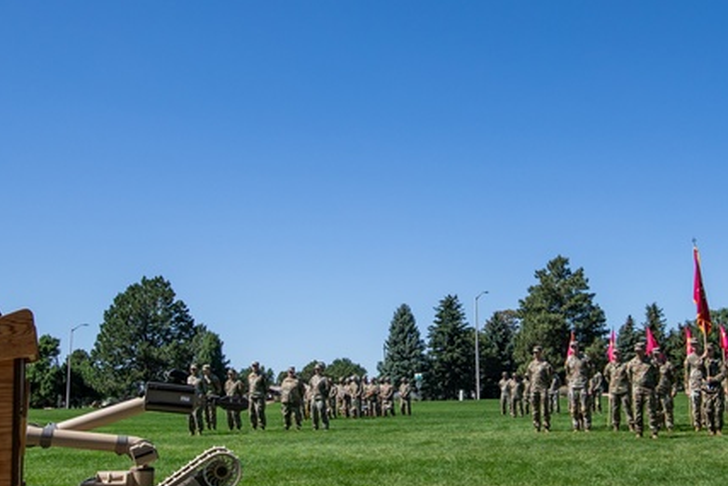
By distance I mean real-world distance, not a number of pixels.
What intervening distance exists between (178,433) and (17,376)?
3130 centimetres

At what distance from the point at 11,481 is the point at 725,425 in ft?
94.3

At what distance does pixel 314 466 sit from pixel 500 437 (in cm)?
961

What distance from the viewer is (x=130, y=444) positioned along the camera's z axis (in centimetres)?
822

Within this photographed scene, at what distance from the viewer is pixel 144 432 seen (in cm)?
3912

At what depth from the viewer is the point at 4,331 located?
4783 millimetres

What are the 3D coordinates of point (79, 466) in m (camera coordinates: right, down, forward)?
(-5.16, 4.07, 19.80)

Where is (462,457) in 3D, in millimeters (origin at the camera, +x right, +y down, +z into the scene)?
(1770, 3762, 18386)

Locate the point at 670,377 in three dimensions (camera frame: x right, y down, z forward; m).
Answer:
(7.89, 3.44, 26.27)

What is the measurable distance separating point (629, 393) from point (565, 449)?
707 centimetres

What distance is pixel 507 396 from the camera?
178ft

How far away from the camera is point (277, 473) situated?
53.6 feet

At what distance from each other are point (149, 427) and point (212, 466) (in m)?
37.2

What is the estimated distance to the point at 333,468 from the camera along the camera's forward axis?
16913mm

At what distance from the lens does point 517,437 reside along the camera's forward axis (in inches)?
1011

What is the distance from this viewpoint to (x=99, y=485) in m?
8.60

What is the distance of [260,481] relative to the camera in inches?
586
